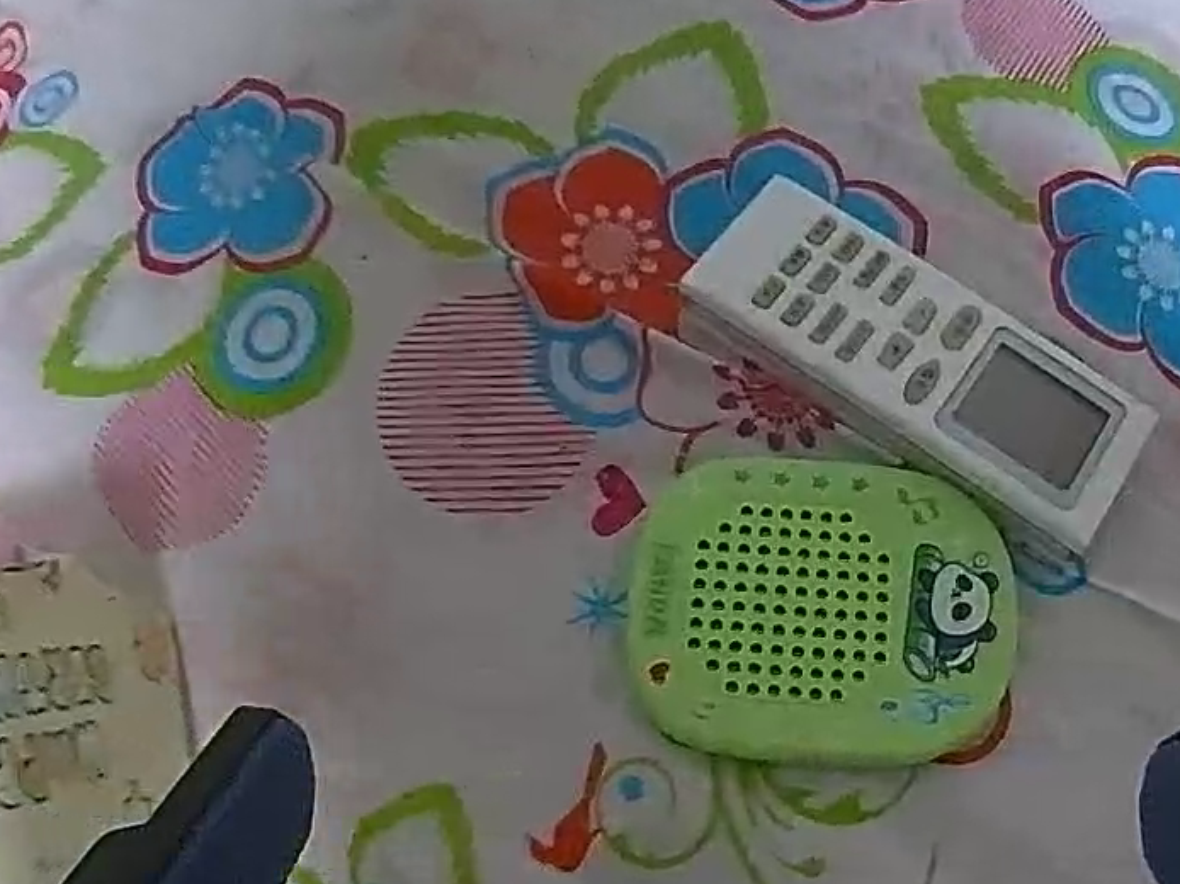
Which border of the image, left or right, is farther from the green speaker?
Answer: left
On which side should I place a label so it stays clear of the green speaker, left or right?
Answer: left
